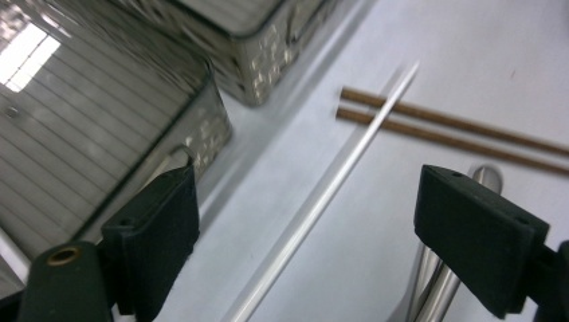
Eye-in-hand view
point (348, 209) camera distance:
0.18 m
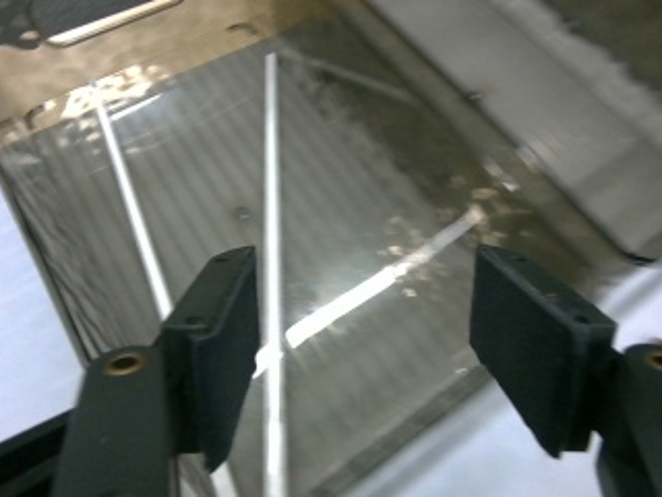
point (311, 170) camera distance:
0.25 m
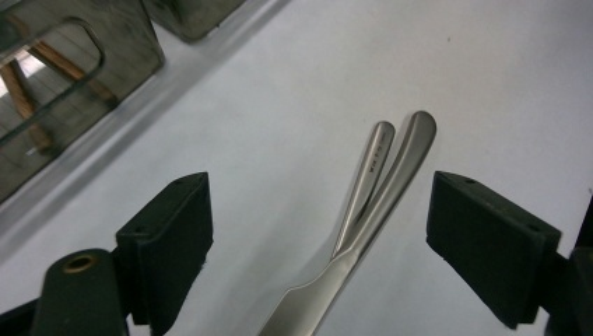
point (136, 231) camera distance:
0.07 m
